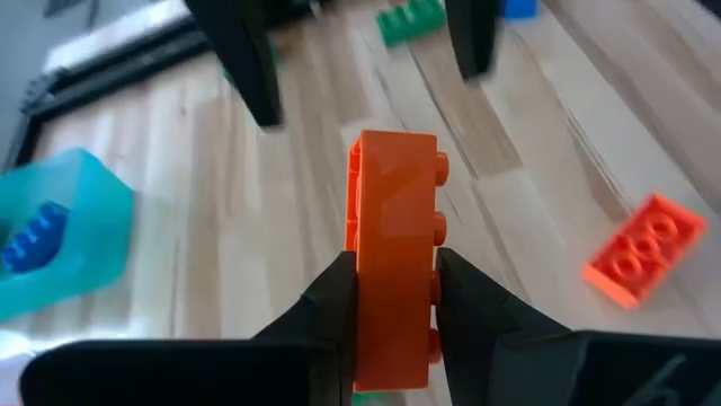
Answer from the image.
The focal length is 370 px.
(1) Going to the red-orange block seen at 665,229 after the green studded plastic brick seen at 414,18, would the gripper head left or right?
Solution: right
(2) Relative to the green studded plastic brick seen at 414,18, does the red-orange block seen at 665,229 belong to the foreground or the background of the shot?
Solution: the foreground
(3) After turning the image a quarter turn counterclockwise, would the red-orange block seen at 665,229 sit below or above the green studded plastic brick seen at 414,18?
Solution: above
